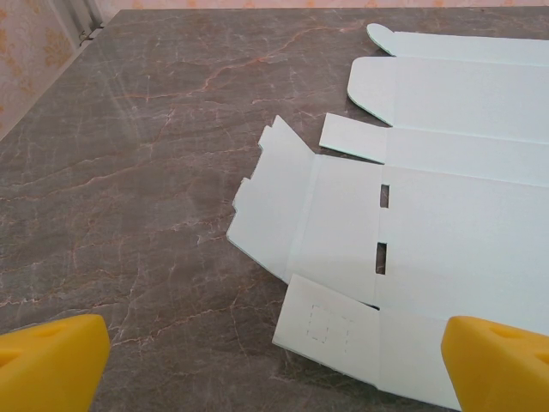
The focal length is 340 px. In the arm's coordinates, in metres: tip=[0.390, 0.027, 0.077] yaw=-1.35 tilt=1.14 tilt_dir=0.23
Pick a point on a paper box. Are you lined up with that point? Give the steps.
Paper box: pixel (446, 223)
Spot straight below the gripper: (279, 385)
Gap right in the image ≈ 0.096 m
Gap up in the image ≈ 0.083 m
Image right, in the arm's axes = (cos(yaw), sin(yaw)) = (cos(-1.35), sin(-1.35)) = (0.219, -0.976)
Image up, in the arm's axes = (-sin(yaw), cos(yaw)) = (0.976, 0.219)
Move = gap right × image right + gap up × image up = 0.096 × (0.219, -0.976) + 0.083 × (0.976, 0.219) = (0.102, -0.076) m
Target = tip + move = (0.390, 0.027) + (0.102, -0.076) = (0.492, -0.049) m
Length of the move = √(0.102² + (-0.076)²) = 0.127 m
Lined up (within 0.02 m)? 0.127 ≥ 0.02, so no
